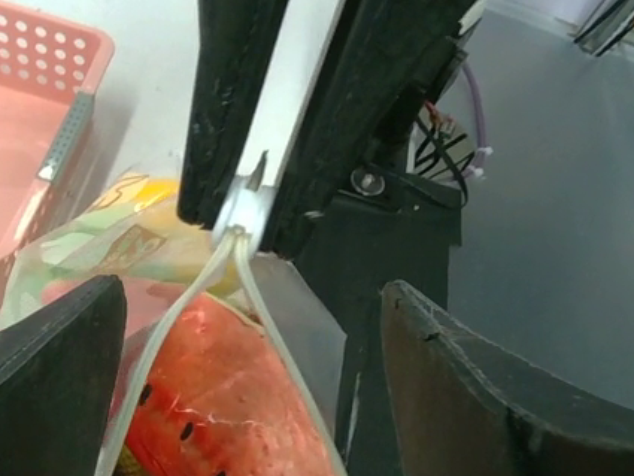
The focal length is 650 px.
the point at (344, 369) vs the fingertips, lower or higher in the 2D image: lower
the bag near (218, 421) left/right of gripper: left
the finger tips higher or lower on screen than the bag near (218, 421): higher
